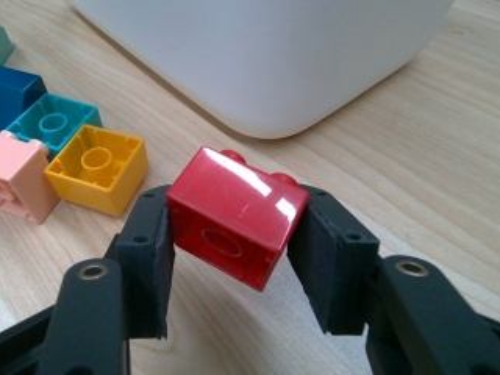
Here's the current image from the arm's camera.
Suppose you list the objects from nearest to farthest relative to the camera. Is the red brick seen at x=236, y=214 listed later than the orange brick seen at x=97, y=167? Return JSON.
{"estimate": "no"}
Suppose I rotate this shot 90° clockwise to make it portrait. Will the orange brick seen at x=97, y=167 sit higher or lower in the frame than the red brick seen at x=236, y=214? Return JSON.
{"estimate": "higher"}
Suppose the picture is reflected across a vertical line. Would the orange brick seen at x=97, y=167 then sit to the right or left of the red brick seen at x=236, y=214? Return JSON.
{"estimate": "right"}
